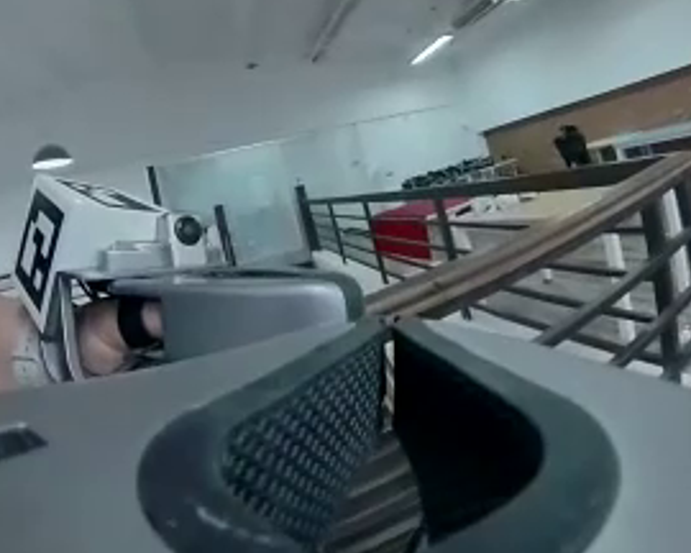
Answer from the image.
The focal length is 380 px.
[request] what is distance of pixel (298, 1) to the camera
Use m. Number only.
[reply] 3.71
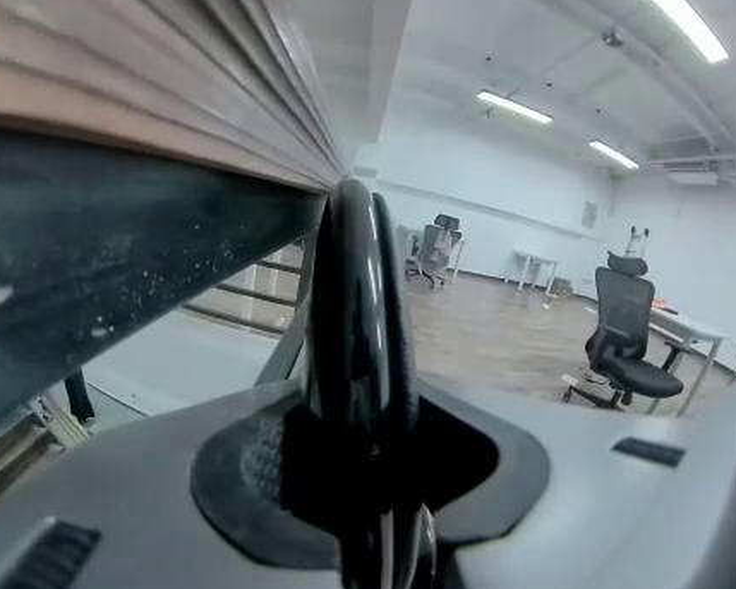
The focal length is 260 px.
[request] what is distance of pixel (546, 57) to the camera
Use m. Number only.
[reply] 2.06
